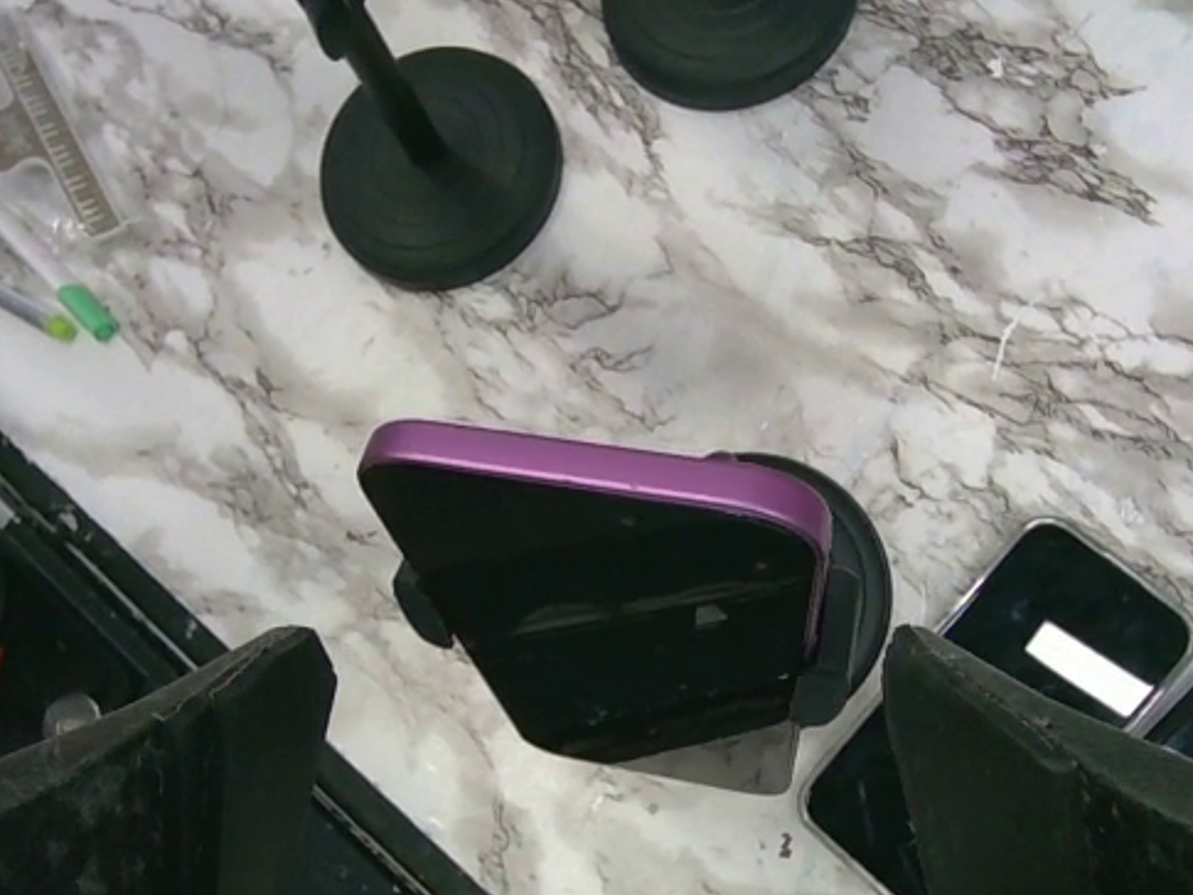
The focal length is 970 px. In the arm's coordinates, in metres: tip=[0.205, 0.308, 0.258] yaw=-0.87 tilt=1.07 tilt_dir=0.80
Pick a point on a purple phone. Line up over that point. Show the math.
Purple phone: pixel (626, 591)
Spot straight below the gripper: (632, 661)
Offset right in the picture ~ 0.003 m
Offset up in the picture ~ 0.009 m
Picture right, in the arm's axes = (cos(yaw), sin(yaw)) = (cos(-0.87), sin(-0.87)) = (0.645, -0.764)
Picture up, in the arm's axes = (-sin(yaw), cos(yaw)) = (0.764, 0.645)
Move = offset right * picture right + offset up * picture up = 0.003 * (0.645, -0.764) + 0.009 * (0.764, 0.645) = (0.009, 0.004) m
Target = tip + move = (0.205, 0.308) + (0.009, 0.004) = (0.214, 0.312) m
Distance to move = sqrt(0.009**2 + 0.004**2) = 0.010 m
Lined up before the move (within 0.02 m)? 0.010 < 0.02, so yes
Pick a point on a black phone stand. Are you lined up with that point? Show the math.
Black phone stand: pixel (719, 15)
Spot straight below the gripper: (632, 661)
Offset right in the picture ~ 0.005 m
Offset up in the picture ~ 0.279 m
Picture right, in the arm's axes = (cos(yaw), sin(yaw)) = (cos(-0.87), sin(-0.87)) = (0.645, -0.764)
Picture up, in the arm's axes = (-sin(yaw), cos(yaw)) = (0.764, 0.645)
Move = offset right * picture right + offset up * picture up = 0.005 * (0.645, -0.764) + 0.279 * (0.764, 0.645) = (0.216, 0.176) m
Target = tip + move = (0.205, 0.308) + (0.216, 0.176) = (0.421, 0.484) m
Distance to move = sqrt(0.216**2 + 0.176**2) = 0.279 m
Lined up (within 0.02 m)? 0.279 >= 0.02, so no
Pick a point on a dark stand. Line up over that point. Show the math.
Dark stand: pixel (441, 168)
Spot straight below the gripper: (632, 661)
Offset right in the picture ~ -0.118 m
Offset up in the picture ~ 0.225 m
Picture right, in the arm's axes = (cos(yaw), sin(yaw)) = (cos(-0.87), sin(-0.87)) = (0.645, -0.764)
Picture up, in the arm's axes = (-sin(yaw), cos(yaw)) = (0.764, 0.645)
Move = offset right * picture right + offset up * picture up = -0.118 * (0.645, -0.764) + 0.225 * (0.764, 0.645) = (0.096, 0.235) m
Target = tip + move = (0.205, 0.308) + (0.096, 0.235) = (0.301, 0.543) m
Distance to move = sqrt(0.096**2 + 0.235**2) = 0.254 m
Lined up before the move (within 0.02 m)? 0.254 >= 0.02, so no
